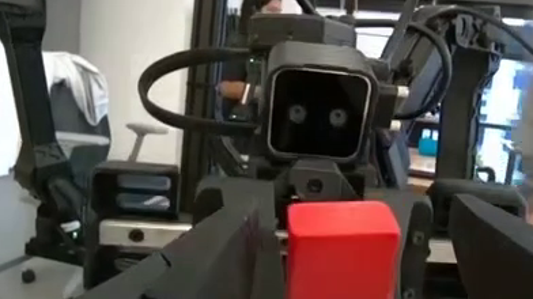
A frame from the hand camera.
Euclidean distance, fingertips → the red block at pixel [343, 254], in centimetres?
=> 1.8 centimetres.
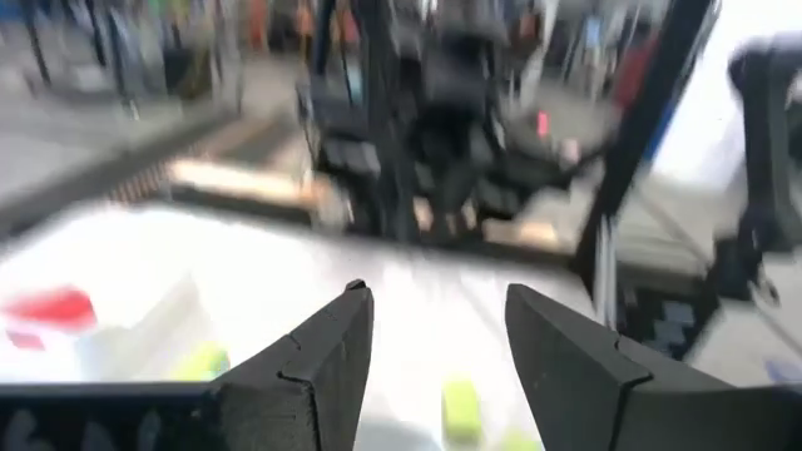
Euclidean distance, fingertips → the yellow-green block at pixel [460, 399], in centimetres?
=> 33.0 centimetres.
